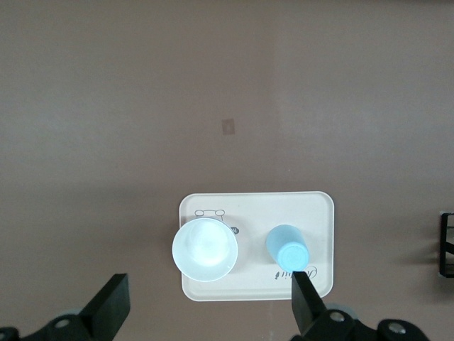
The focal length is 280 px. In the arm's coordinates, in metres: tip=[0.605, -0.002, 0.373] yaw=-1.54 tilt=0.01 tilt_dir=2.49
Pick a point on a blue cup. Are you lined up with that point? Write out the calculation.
Blue cup: at (286, 245)
Going straight down, the gripper lands at: (226, 185)
Error right in the image ≈ 0.103 m
Error up in the image ≈ -0.093 m
Image right, in the arm's axes = (cos(yaw), sin(yaw)) = (cos(-1.54), sin(-1.54)) = (0.031, -1.000)
Image up, in the arm's axes = (-sin(yaw), cos(yaw)) = (1.000, 0.031)
Move = error right × image right + error up × image up = 0.103 × (0.031, -1.000) + (-0.093) × (1.000, 0.031) = (-0.090, -0.106) m
Target = tip + move = (0.605, -0.002) + (-0.090, -0.106) = (0.515, -0.108) m
Distance to move = √((-0.090)² + (-0.106)²) = 0.139 m
Lined up (within 0.02 m)? 0.139 ≥ 0.02, so no
